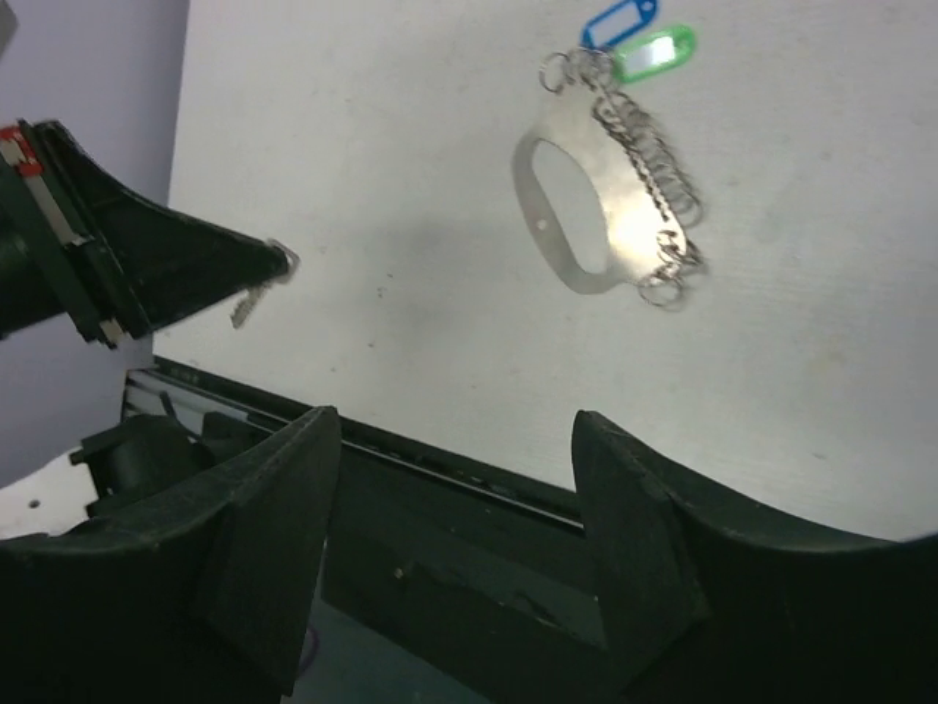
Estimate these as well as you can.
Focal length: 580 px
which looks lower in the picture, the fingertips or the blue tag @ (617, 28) The fingertips are lower in the picture.
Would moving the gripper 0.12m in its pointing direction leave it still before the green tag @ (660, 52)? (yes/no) yes
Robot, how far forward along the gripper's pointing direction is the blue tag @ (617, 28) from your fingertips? About 30cm, forward only.
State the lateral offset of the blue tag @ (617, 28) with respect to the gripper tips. It's 10cm to the right.
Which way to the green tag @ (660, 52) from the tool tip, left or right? My answer: right.
